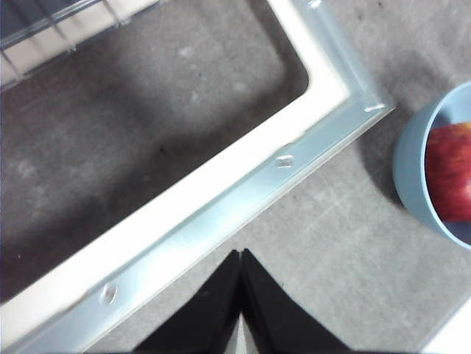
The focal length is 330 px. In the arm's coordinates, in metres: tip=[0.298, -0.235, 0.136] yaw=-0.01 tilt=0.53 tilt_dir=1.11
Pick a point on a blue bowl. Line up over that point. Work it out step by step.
Blue bowl: pixel (452, 108)
Spot straight below the gripper: (212, 242)
Gap right in the image ~ 0.195 m
Gap up in the image ~ 0.099 m
Image right, in the arm's axes = (cos(yaw), sin(yaw)) = (cos(-0.01), sin(-0.01)) = (1.000, -0.010)
Image up, in the arm's axes = (-sin(yaw), cos(yaw)) = (0.010, 1.000)
Move = gap right * image right + gap up * image up = 0.195 * (1.000, -0.010) + 0.099 * (0.010, 1.000) = (0.196, 0.097) m
New position = tip + move = (0.298, -0.235) + (0.196, 0.097) = (0.494, -0.138) m
Length of the move = sqrt(0.196**2 + 0.097**2) = 0.219 m
Lined up to begin with (within 0.02 m)? 0.219 >= 0.02, so no
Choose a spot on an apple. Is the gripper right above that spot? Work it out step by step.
Apple: pixel (449, 141)
Spot straight below the gripper: (212, 242)
Gap right in the image ~ 0.162 m
Gap up in the image ~ 0.065 m
Image right, in the arm's axes = (cos(yaw), sin(yaw)) = (cos(-0.01), sin(-0.01)) = (1.000, -0.010)
Image up, in the arm's axes = (-sin(yaw), cos(yaw)) = (0.010, 1.000)
Move = gap right * image right + gap up * image up = 0.162 * (1.000, -0.010) + 0.065 * (0.010, 1.000) = (0.163, 0.063) m
New position = tip + move = (0.298, -0.235) + (0.163, 0.063) = (0.461, -0.172) m
Length of the move = sqrt(0.163**2 + 0.063**2) = 0.175 m
Lined up (within 0.02 m)? 0.175 >= 0.02, so no
